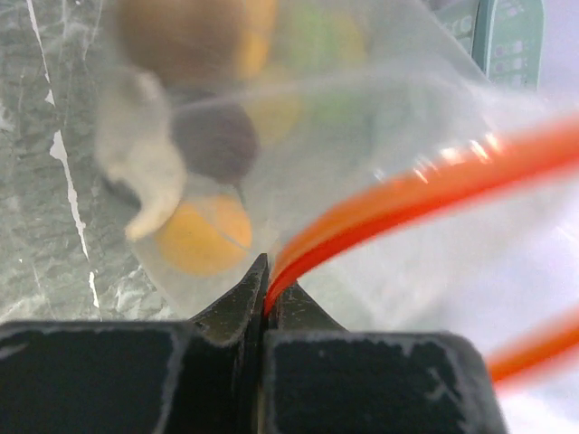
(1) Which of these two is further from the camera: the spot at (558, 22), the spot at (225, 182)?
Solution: Of the pair the spot at (558, 22) and the spot at (225, 182), the one farther out is the spot at (558, 22).
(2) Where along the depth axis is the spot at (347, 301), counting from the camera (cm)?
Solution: The camera is separated from the spot at (347, 301) by 46.9 centimeters.
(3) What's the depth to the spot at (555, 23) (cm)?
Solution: The camera is separated from the spot at (555, 23) by 53.8 centimeters.
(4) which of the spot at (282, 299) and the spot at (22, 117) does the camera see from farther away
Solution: Between the spot at (22, 117) and the spot at (282, 299), the one that lies farther from the camera is the spot at (22, 117).
